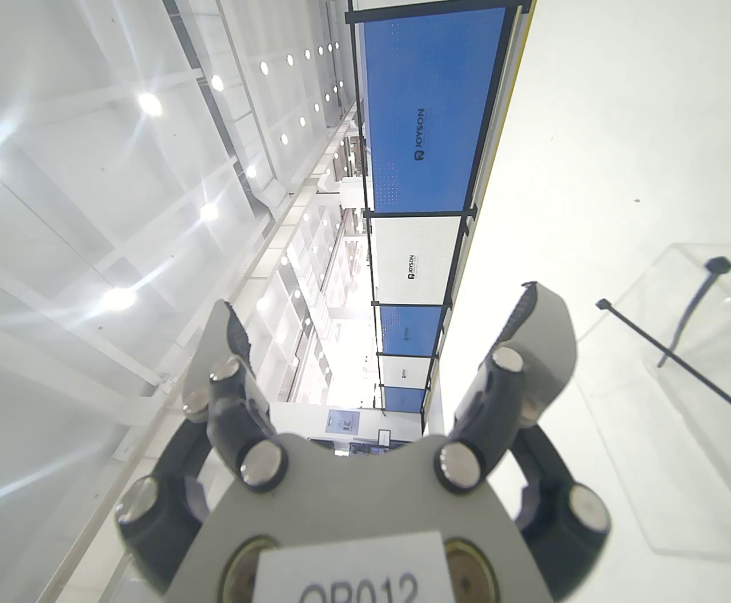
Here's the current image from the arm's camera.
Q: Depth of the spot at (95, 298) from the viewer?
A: The camera is separated from the spot at (95, 298) by 3.18 m.
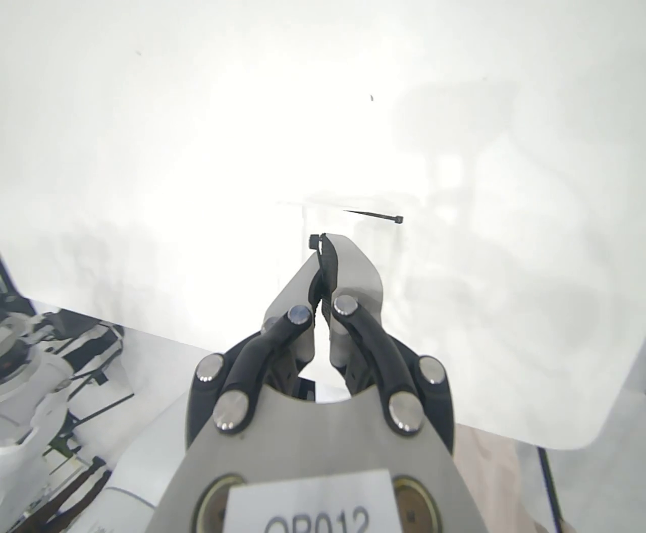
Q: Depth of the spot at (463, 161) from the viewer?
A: The camera is separated from the spot at (463, 161) by 0.16 m.
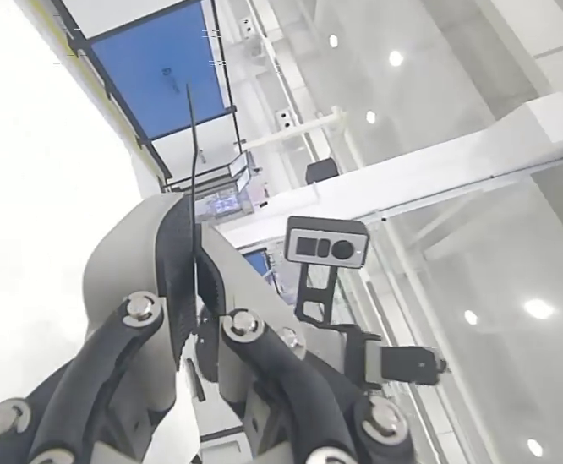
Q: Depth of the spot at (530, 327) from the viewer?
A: The camera is separated from the spot at (530, 327) by 3.90 m.
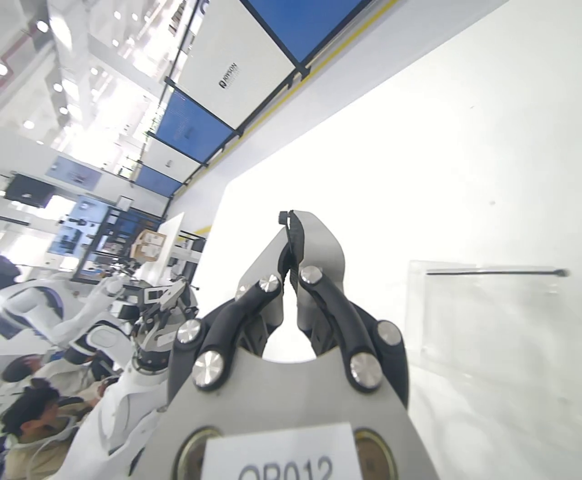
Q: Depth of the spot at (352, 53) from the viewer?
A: The camera is separated from the spot at (352, 53) by 1.65 m.
